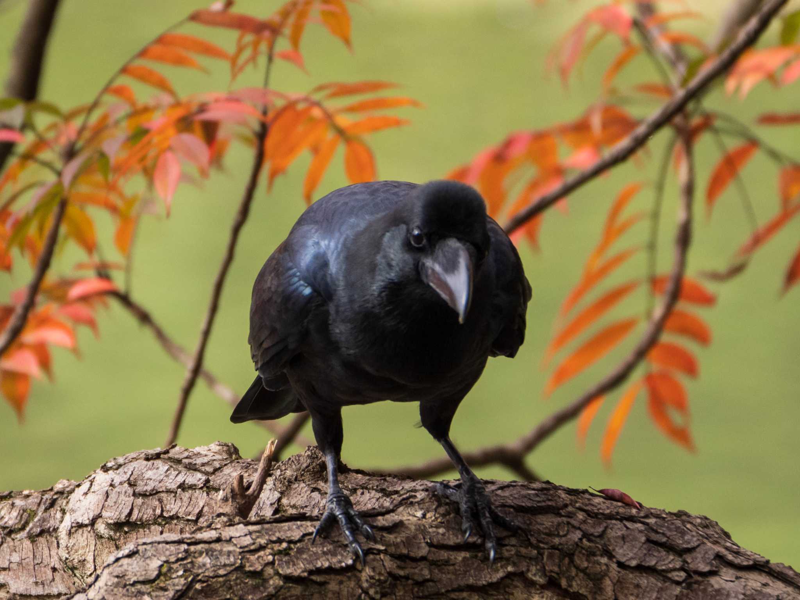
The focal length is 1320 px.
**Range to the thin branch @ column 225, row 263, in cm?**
101.9 centimeters

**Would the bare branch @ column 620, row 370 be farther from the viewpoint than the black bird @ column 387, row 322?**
yes

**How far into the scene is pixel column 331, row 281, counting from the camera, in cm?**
81.1 centimeters

